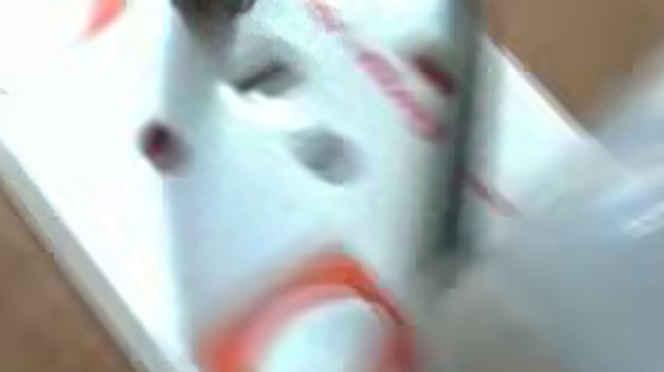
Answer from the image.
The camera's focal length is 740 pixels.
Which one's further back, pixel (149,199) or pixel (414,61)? pixel (414,61)
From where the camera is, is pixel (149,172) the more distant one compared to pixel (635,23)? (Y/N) N
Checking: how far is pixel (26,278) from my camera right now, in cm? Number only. 9.7
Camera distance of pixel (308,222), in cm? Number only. 10.2
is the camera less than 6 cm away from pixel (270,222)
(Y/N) N
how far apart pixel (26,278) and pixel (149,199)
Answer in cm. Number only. 2.2
